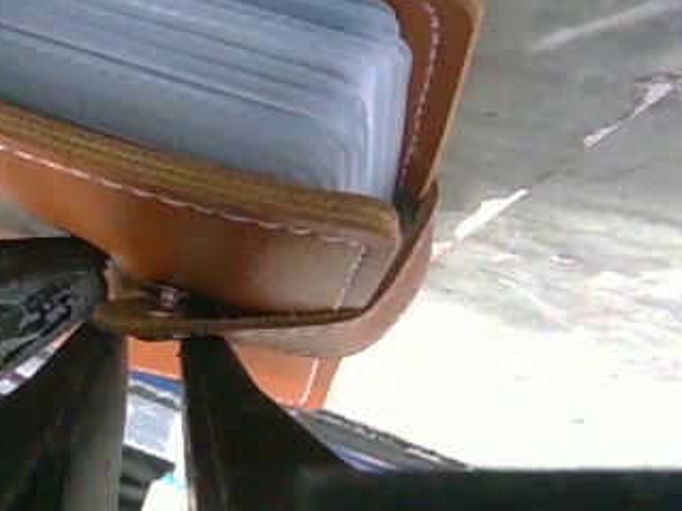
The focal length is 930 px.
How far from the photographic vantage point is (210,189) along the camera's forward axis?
8.8 cm

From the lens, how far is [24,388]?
0.099 meters

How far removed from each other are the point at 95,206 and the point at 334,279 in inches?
1.11

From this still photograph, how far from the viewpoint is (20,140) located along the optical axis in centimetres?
8.8

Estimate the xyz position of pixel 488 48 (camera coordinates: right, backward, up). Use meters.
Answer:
(0.014, -0.095, 0.021)

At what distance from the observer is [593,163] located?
114 millimetres

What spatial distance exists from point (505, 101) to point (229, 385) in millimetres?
43

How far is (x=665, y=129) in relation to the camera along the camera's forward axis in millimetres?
101

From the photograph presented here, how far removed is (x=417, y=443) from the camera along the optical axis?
1.274ft

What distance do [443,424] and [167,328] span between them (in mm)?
212

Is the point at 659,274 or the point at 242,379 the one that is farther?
the point at 659,274

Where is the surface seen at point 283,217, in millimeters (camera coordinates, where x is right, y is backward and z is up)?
(-6, -89, 4)

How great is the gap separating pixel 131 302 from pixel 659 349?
9.6cm

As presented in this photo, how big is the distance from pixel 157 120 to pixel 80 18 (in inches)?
0.51

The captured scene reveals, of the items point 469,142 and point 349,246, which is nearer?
point 349,246

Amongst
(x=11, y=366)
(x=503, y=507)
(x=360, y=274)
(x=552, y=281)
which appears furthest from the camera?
(x=552, y=281)

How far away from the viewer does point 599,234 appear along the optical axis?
0.435 ft

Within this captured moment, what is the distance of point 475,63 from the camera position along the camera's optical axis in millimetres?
99

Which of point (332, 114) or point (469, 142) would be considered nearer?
point (332, 114)

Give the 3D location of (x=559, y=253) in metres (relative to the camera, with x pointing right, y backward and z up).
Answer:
(0.031, -0.144, 0.001)

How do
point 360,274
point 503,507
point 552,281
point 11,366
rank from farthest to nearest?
point 552,281
point 11,366
point 360,274
point 503,507

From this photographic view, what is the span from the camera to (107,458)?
11.0 cm

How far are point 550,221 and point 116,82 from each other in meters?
0.068
